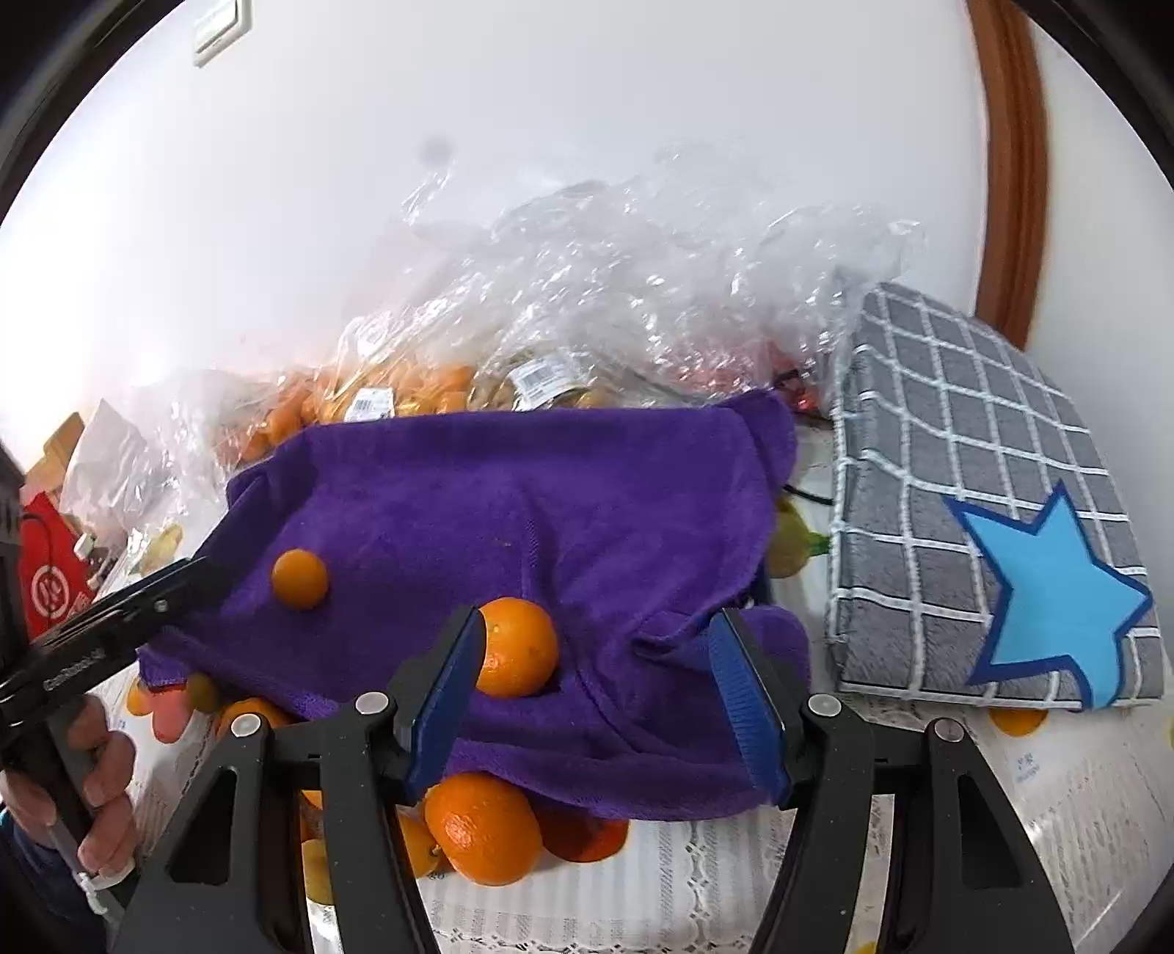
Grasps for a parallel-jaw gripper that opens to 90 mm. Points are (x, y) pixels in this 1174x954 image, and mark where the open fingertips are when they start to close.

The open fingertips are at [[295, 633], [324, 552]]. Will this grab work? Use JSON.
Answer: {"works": true}

